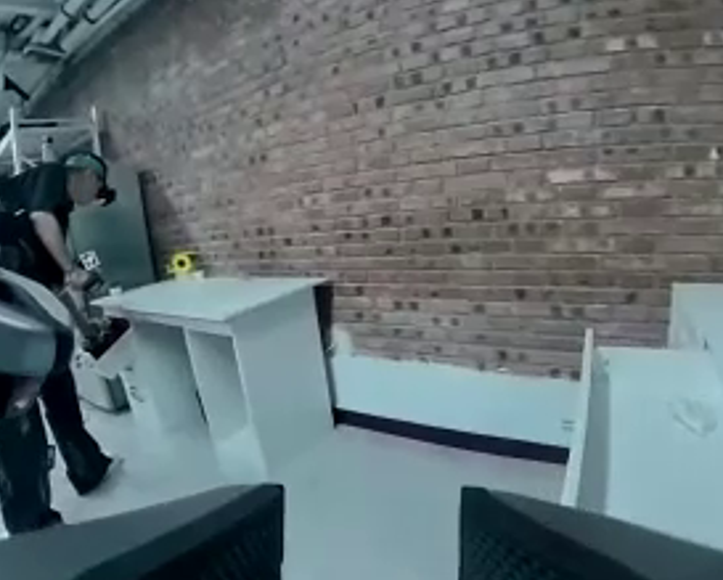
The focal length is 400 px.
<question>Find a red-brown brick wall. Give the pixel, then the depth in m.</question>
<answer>533,86, 1.20 m</answer>
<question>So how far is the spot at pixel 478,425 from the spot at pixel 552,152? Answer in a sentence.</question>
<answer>It comes to 1.09 m.</answer>
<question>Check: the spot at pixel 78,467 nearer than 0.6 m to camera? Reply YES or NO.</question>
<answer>NO</answer>
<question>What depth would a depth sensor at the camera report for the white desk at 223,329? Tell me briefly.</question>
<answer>Depth: 1.39 m.</answer>
